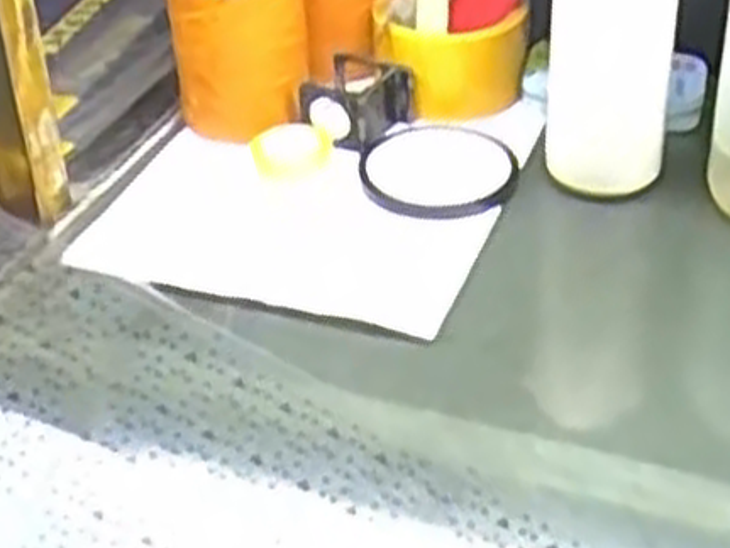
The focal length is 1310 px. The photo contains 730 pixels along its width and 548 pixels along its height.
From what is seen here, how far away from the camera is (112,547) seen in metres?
0.45

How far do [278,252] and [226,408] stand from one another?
1.057ft

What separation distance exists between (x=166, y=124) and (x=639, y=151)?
290mm

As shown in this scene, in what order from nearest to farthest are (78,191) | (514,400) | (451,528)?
(451,528) < (514,400) < (78,191)

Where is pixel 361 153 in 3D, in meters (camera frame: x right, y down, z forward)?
(-0.002, -0.071, 0.772)

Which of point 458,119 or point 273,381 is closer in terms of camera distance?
point 273,381

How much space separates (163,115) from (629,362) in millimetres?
324

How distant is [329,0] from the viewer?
32.55 inches

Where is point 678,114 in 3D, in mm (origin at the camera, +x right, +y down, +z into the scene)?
(187, -96, 782)

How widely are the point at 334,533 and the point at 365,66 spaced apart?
43.4 centimetres

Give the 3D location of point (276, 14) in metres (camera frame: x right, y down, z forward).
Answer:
(-0.052, -0.152, 0.766)

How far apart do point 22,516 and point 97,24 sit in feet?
1.75

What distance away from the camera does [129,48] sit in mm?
892

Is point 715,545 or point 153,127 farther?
point 153,127

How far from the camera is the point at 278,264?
2.569ft

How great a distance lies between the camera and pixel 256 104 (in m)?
0.80

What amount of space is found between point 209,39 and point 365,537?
0.40 metres

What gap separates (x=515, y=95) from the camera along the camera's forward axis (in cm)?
82.1

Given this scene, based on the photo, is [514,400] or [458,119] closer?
[514,400]

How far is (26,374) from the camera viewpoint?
0.46 metres

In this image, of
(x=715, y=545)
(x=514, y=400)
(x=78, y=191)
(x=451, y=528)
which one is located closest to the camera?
(x=451, y=528)

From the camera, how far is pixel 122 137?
812mm

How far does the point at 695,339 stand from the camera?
2.528ft
